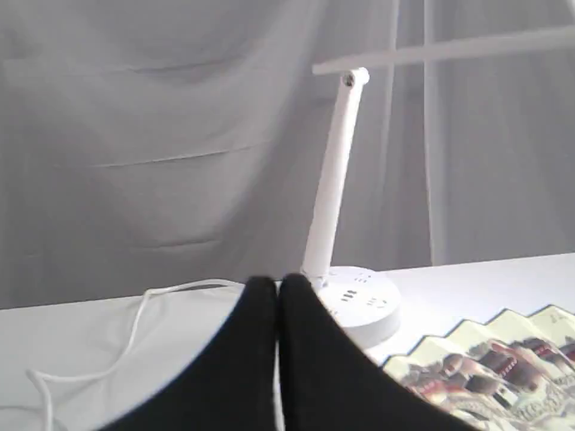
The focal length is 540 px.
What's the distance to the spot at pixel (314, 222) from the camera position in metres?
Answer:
0.67m
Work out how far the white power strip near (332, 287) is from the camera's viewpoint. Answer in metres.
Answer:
can't see any white power strip
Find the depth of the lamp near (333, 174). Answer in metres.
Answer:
0.63m
